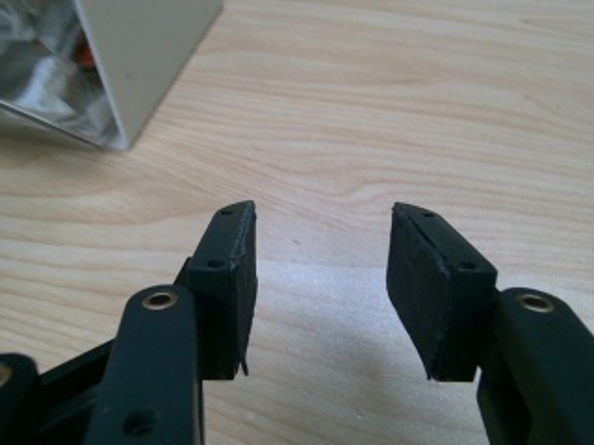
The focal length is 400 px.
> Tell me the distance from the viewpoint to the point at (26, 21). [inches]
About 5.8 in.
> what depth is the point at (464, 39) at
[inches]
The camera is 8.4 in from the point at (464, 39).
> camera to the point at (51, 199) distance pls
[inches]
The depth is 6.9 in.
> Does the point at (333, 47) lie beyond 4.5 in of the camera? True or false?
true
